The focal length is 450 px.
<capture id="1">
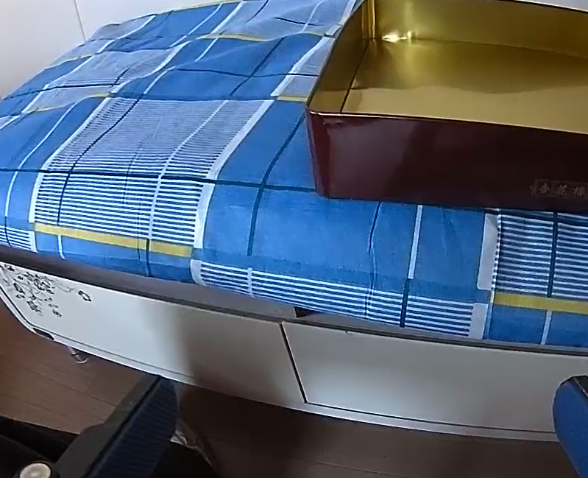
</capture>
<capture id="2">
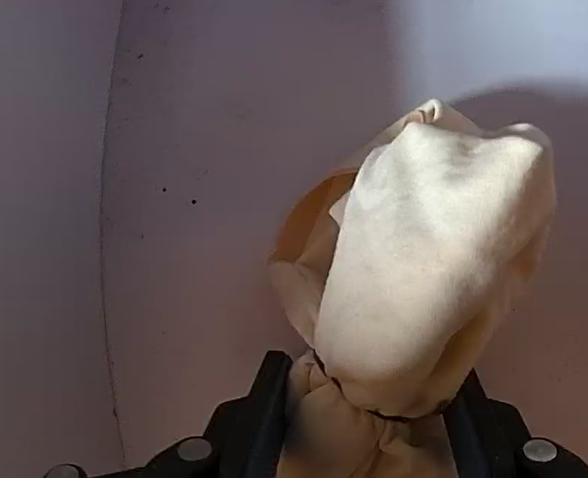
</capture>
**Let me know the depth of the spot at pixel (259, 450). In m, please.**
Around 0.081 m.

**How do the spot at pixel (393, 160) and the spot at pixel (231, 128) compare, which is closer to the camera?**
the spot at pixel (393, 160)

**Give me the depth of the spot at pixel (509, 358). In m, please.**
0.152 m or so.

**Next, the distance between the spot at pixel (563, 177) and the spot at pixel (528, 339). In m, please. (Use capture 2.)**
Roughly 0.065 m.

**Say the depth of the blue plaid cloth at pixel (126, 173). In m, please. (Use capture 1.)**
The depth is 0.339 m.

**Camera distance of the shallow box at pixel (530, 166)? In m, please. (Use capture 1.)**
I'd estimate 0.206 m.

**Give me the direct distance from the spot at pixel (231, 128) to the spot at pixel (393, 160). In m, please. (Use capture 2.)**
Best guess: 0.096 m.

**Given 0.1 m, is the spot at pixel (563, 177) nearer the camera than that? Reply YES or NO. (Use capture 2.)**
NO

